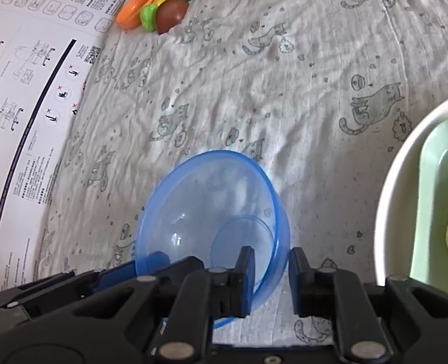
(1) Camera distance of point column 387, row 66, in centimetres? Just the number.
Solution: 20.6
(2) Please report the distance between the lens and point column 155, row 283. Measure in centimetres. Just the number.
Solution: 9.1
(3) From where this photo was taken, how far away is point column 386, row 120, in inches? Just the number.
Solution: 7.6
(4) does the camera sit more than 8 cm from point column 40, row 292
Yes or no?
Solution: Yes.
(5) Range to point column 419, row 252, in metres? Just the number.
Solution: 0.141
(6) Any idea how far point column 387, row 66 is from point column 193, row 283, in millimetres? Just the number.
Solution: 207
